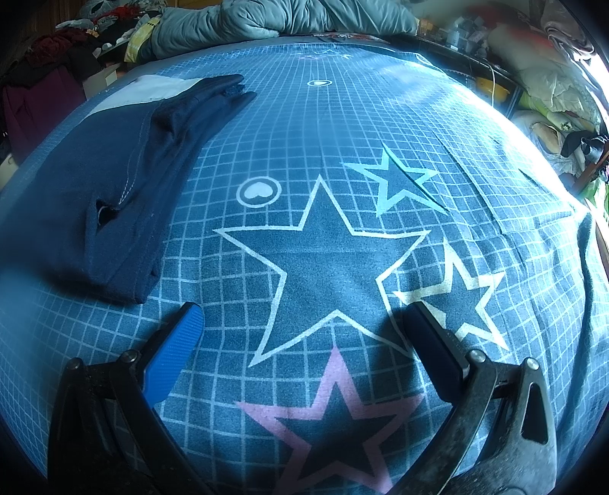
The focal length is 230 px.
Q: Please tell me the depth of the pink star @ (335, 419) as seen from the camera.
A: I'd say 2.8 inches.
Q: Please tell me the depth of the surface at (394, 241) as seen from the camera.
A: I'd say 4.7 inches.
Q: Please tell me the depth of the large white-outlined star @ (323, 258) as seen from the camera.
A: I'd say 4.4 inches.
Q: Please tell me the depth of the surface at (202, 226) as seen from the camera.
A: I'd say 4.9 inches.
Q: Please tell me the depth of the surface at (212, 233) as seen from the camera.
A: I'd say 4.8 inches.
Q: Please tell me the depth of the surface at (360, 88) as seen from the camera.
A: I'd say 10.6 inches.
